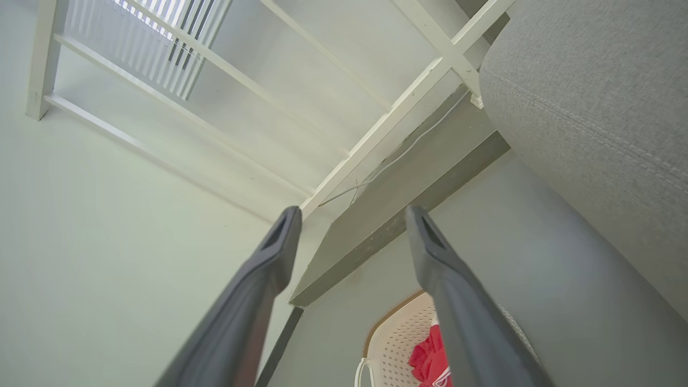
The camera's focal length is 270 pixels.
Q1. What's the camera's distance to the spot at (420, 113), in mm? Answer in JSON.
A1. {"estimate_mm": 957}

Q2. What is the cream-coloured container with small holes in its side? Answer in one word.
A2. Basket

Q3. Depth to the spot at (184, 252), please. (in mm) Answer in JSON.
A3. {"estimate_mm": 889}

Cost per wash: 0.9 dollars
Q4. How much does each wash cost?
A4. Each wash costs 0.9 dollars.

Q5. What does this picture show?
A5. A gripper's two grey fingers point into a tilted room with pale walls, a white railing, a grey cushioned surface and a perforated basket holding red cloth.

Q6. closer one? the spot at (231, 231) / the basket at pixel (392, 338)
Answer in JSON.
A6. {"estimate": "basket at pixel (392, 338)"}

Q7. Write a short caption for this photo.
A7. Gripper view of a tilted room

